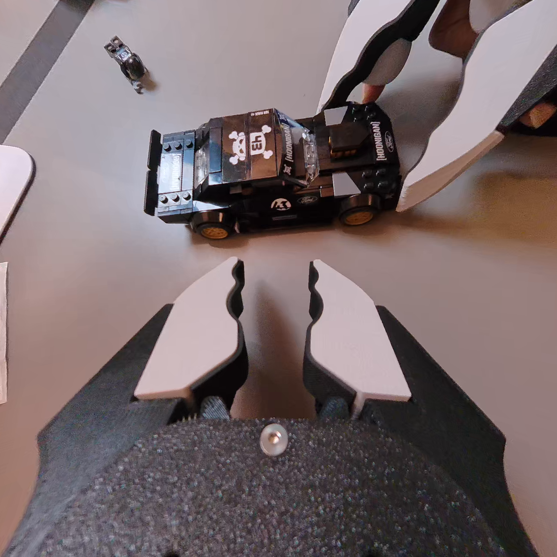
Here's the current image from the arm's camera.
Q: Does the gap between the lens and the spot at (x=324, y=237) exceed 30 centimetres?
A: No
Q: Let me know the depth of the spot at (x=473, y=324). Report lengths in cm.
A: 14.0
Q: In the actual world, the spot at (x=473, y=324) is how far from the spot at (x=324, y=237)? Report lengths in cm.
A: 10.4
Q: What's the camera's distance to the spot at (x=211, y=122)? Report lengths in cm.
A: 15.0
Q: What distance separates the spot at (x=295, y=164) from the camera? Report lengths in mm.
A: 140
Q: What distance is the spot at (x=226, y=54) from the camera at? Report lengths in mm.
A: 216
